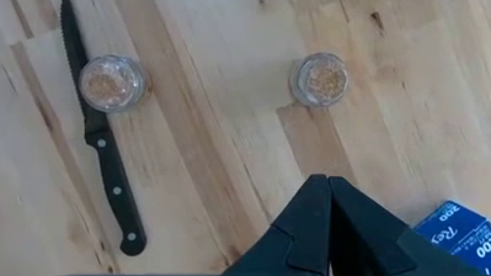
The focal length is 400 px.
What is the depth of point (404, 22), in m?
0.36
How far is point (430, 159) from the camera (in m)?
0.37
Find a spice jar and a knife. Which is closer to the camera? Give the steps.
Spice jar: at (112, 83), depth ≈ 26.4 cm
Knife: at (99, 133), depth ≈ 31.5 cm
Depths: 26.4 < 31.5
Answer: spice jar
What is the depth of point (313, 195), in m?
0.09
